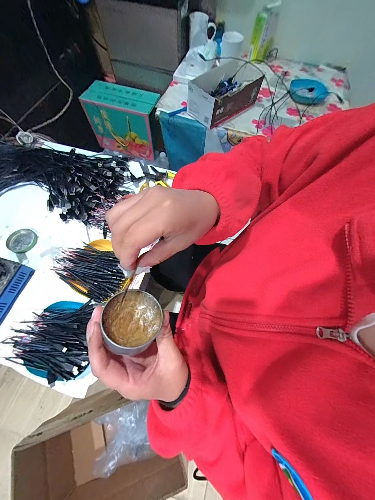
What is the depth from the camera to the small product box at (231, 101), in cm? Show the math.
Opposite edges: (187, 113), (260, 70)
Real size parallel to the image plane ≈ 31.0 cm
Size in pixels = √((260 − 187)² + (113 − 70)²) = 85 px
Focal length ≈ 180 px
Depth = focal length × real size / size in pixels = 180 × 31.0 / 85 = 65.6 cm
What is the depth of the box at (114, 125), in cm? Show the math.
Opposite edges: (78, 98), (153, 116)
Real size parallel to the image plane ≈ 38.6 cm
Size in pixels = √((153 − 78)² + (116 − 98)²) = 77 px
Depth = focal length × real size / size in pixels = 180 × 38.6 / 77 = 90.2 cm
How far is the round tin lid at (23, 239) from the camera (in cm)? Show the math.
Opposite edges: (5, 241), (37, 241)
Real size parallel to the image plane ≈ 8.3 cm
Size in pixels = 37 − 5 = 32 px
Depth = focal length × real size / size in pixels = 180 × 8.3 / 32 = 46.7 cm
